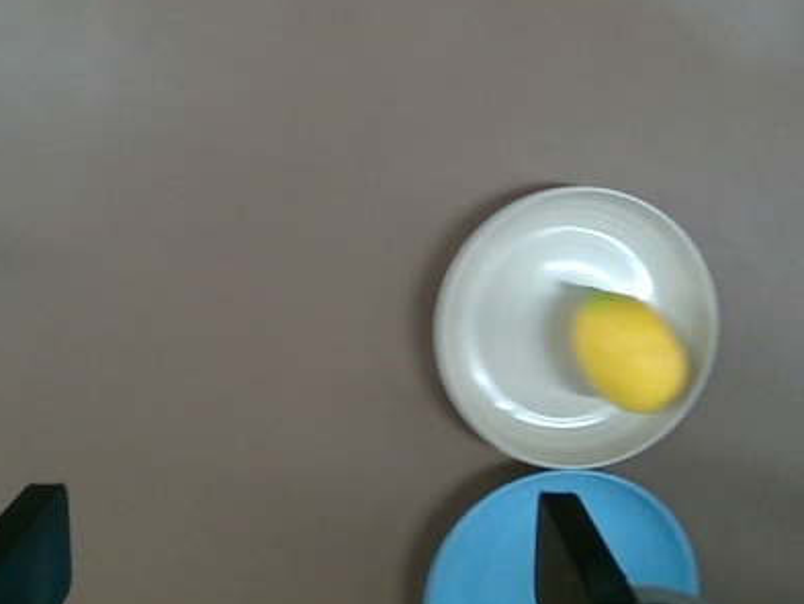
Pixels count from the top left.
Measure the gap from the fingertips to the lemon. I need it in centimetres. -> 39.4 centimetres
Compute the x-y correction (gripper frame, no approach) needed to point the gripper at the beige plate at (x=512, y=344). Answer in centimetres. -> right: 12.1 centimetres and down: 5.3 centimetres
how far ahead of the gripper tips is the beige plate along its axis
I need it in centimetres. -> 39.2 centimetres
